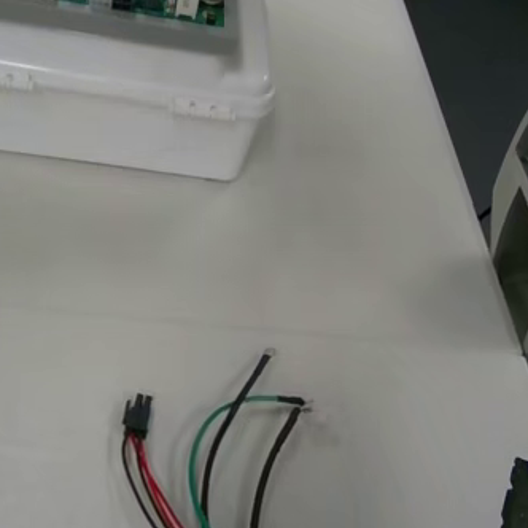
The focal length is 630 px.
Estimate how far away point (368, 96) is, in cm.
67.8
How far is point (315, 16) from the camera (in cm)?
75.8
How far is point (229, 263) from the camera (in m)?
0.489
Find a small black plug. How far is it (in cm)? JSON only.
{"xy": [137, 417], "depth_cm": 38.5}
